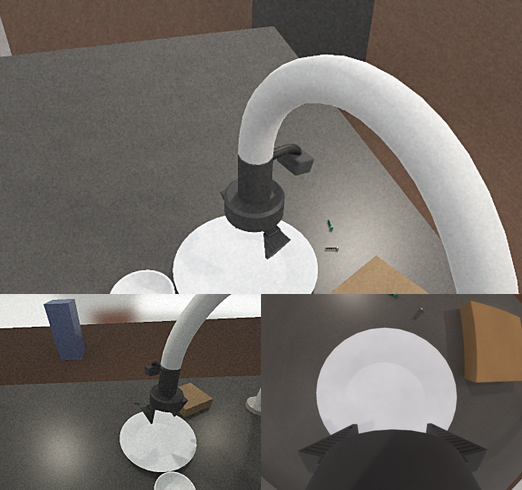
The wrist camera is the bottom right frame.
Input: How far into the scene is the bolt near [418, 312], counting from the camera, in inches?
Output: 6.4 in
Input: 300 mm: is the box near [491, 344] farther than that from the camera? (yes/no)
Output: No
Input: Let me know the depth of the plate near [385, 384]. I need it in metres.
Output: 0.192 m
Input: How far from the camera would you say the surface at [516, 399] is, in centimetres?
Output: 19.3 cm
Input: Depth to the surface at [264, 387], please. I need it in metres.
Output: 0.208 m
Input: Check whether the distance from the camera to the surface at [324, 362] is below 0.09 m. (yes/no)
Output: No
